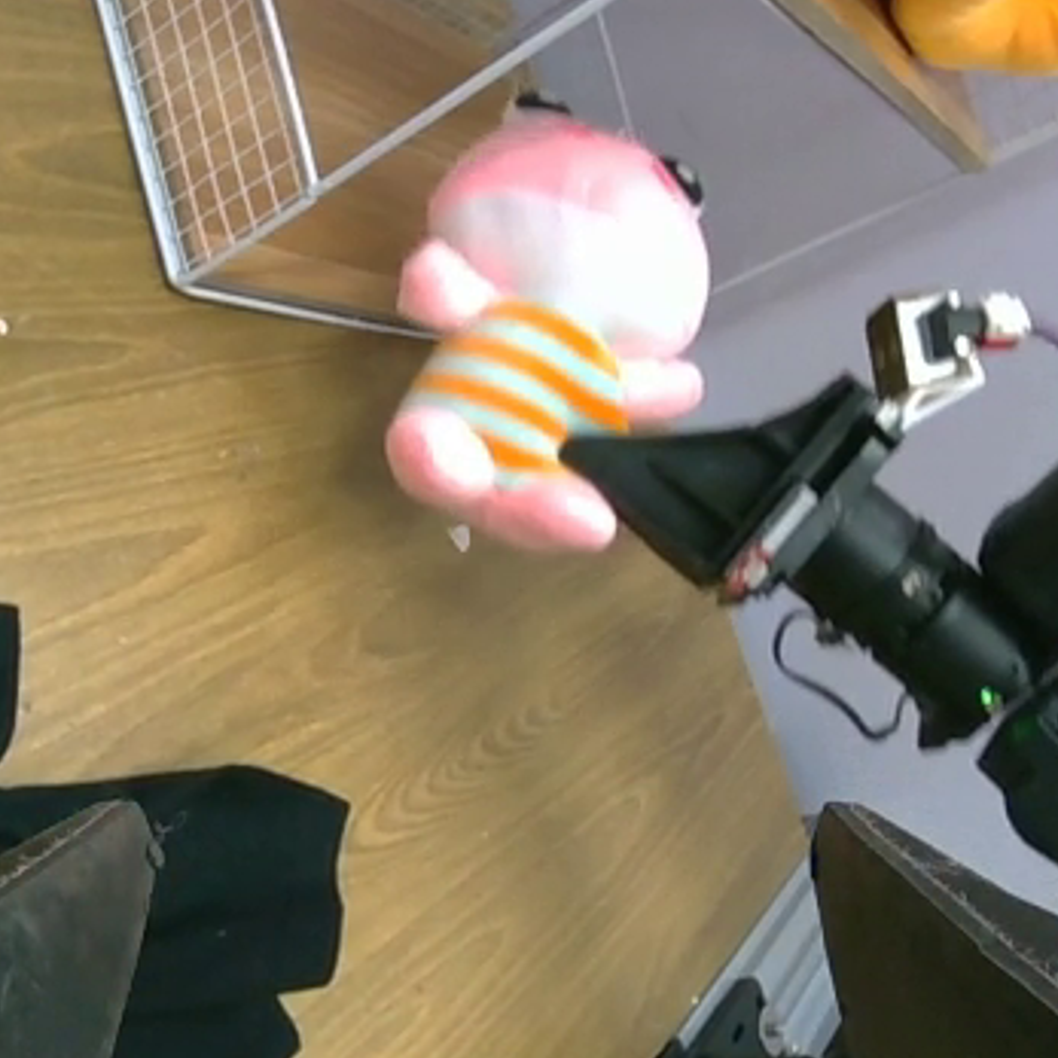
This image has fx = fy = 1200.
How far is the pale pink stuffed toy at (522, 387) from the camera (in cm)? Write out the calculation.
Actual size ≈ 16.4 cm
Edge pixels: (459, 517), (640, 147)
Size in the image = √((640 - 459)² + (517 - 147)²) = 412 px
Distance from the camera = focal length · actual size / size in the image = 1200 · 16.4 / 412 = 47.8 cm
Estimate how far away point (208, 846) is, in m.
0.41
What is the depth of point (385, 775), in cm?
50.6
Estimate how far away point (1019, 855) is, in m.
0.82
